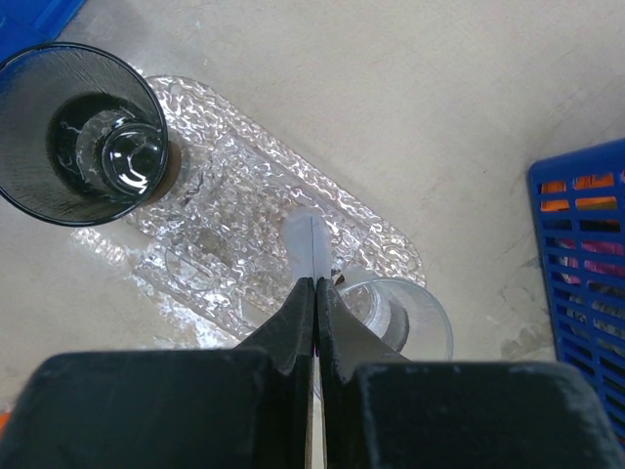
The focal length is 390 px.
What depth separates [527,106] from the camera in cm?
32.6

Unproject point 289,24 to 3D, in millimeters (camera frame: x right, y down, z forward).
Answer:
(-23, -164, 289)

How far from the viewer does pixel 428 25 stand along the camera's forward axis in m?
0.30

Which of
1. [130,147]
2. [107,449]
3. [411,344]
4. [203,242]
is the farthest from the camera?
[203,242]

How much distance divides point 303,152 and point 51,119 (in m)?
0.16

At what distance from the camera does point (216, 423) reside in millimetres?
30

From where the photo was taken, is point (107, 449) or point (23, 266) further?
point (23, 266)

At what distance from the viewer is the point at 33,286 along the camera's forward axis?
28.2cm

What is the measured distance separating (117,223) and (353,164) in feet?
0.61

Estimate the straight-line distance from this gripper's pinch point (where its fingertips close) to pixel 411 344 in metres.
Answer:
0.15

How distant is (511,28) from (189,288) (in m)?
0.34

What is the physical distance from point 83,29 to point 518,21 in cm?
33.8

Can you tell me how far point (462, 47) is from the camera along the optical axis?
31.1 cm

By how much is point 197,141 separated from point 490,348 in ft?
1.00

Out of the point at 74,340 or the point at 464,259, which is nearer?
the point at 74,340

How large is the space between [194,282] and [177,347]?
0.180 ft

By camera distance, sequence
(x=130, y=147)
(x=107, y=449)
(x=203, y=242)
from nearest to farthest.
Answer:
1. (x=107, y=449)
2. (x=130, y=147)
3. (x=203, y=242)

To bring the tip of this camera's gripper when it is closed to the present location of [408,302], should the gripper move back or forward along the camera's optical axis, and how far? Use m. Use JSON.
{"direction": "forward", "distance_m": 0.123}

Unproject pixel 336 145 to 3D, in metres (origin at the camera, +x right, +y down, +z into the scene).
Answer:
(0.013, -0.075, 0.304)

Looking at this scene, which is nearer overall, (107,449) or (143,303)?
(107,449)

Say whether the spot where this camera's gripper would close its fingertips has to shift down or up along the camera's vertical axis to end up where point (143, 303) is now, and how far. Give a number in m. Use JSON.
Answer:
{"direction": "down", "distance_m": 0.031}

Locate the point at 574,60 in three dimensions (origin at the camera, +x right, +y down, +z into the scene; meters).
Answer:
(0.220, -0.156, 0.328)

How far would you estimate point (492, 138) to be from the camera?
1.061 feet

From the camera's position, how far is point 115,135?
0.24 meters

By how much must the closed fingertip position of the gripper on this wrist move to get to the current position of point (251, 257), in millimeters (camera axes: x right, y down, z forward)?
(-52, -5, 152)

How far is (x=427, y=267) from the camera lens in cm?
32.7

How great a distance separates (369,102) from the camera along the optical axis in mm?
305
